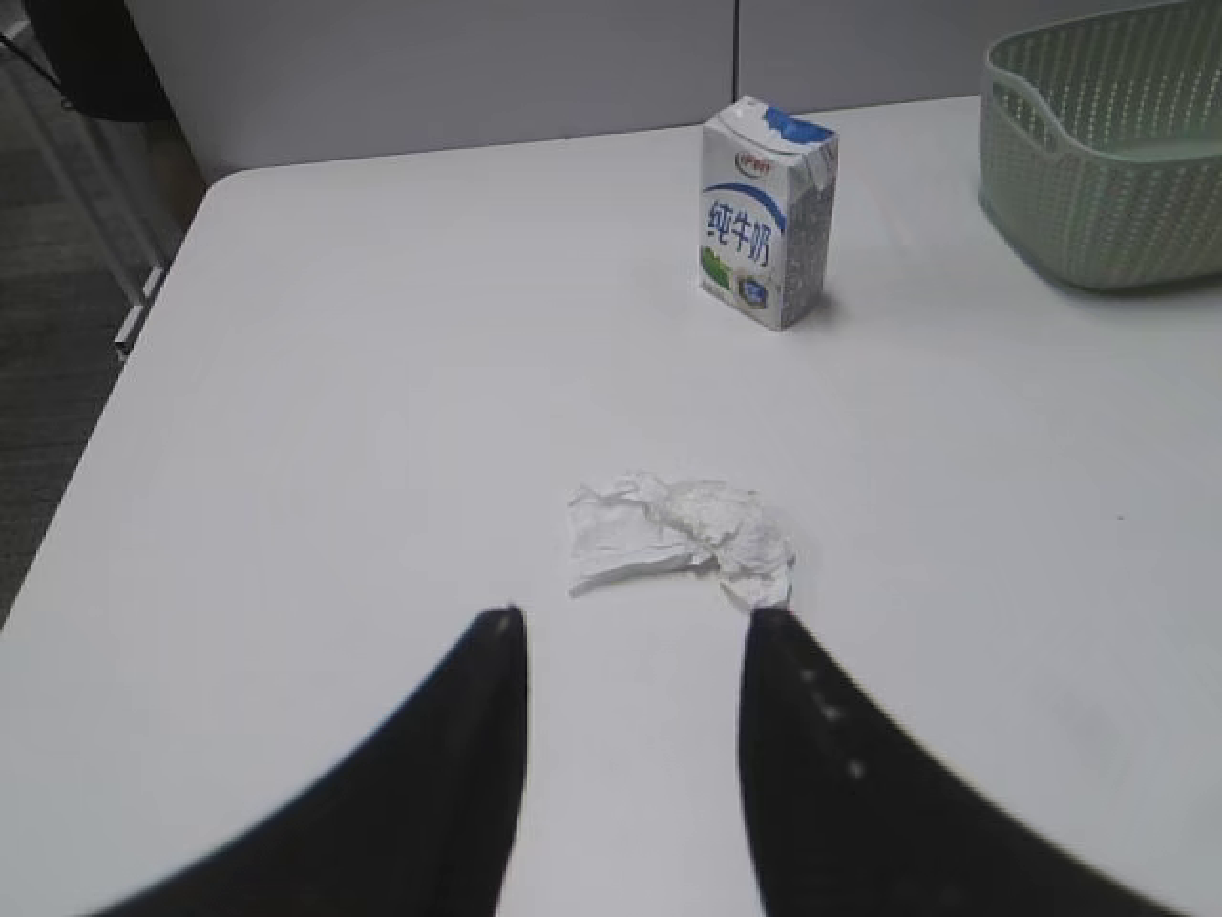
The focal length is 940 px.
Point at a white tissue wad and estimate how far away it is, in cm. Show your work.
Pixel: (638, 526)
Endpoints: (571, 530), (792, 548)
Size in the image = sqrt((792 - 571)**2 + (548 - 530)**2) = 222 px
Actual size ~ 10.0 cm
Distance = focal length * actual size / size in the image = 940 * 10.0 / 222 = 42.3 cm
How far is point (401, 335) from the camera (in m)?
0.552
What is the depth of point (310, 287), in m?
0.594
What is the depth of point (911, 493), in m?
0.434
